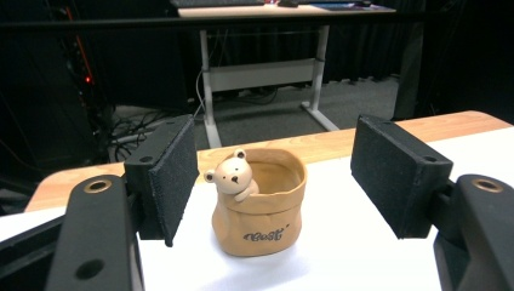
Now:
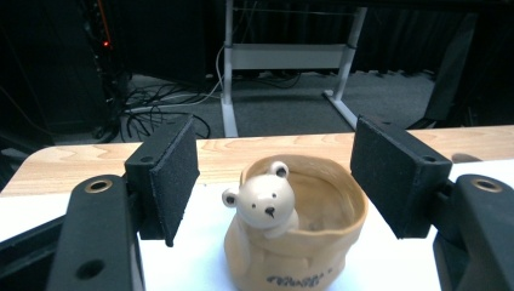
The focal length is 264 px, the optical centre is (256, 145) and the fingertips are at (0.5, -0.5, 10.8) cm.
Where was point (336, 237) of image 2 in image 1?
[284, 196]
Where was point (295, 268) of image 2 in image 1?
[261, 225]
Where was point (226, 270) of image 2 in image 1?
[215, 242]
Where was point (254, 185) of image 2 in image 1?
[224, 165]
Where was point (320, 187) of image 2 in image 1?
[279, 171]
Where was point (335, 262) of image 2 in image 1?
[290, 218]
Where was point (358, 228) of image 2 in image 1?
[300, 188]
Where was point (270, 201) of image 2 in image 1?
[234, 173]
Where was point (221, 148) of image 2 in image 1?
[205, 157]
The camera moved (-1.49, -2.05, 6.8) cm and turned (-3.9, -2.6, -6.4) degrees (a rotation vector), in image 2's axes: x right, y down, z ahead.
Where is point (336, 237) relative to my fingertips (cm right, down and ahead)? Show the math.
In image 1: (284, 196)
Lens distortion: small
Corrected for the turn = (284, 196) rotated by (3.9, 2.6, 6.4) degrees = (291, 181)
Parallax in y = 181 - 237 = -56 px
Pixels from centre = 181 - 145 = 36 px
Depth = (focal length × move down - pixels from centre × move ahead) / parallax = (264 × (-2.05) - 36 × 6.8) / (-56) = (-541.2 - 244.8) / (-56) = -786 / (-56) = 14.0 cm
Right of the camera = (x - centre x) × depth / focal length = (336 - 256) × 14.0 / 264 = 4.2 cm
Down from the camera = (y - centre y) × depth / focal length = (237 - 145) × 14.0 / 264 = 4.9 cm
From the fingertips = (right, down, depth) - fingertips = (4.2, 4.9, 14.0) - (0.5, -0.5, 10.8) = (3.7, 5.4, 3.2) cm
Between the fingers? no
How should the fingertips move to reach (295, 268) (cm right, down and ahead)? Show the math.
In image 1: (261, 225)
Lens distortion: small
Corrected for the turn = (261, 225) rotated by (3.9, 2.6, 6.4) degrees = (265, 207)
Parallax in y = 207 - 268 = -61 px
Pixels from centre = 207 - 145 = 62 px
Depth = (focal length × move down - pixels from centre × move ahead) / parallax = (264 × (-2.05) - 62 × 6.8) / (-61) = (-541.2 - 421.6) / (-61) = -962.8 / (-61) = 15.8 cm
Right of the camera = (x - centre x) × depth / focal length = (295 - 256) × 15.8 / 264 = 2.3 cm
Down from the camera = (y - centre y) × depth / focal length = (268 - 145) × 15.8 / 264 = 7.4 cm
From the fingertips = (right, down, depth) - fingertips = (2.3, 7.4, 15.8) - (0.5, -0.5, 10.8) = (1.8, 7.9, 5.0) cm
Between the fingers? no
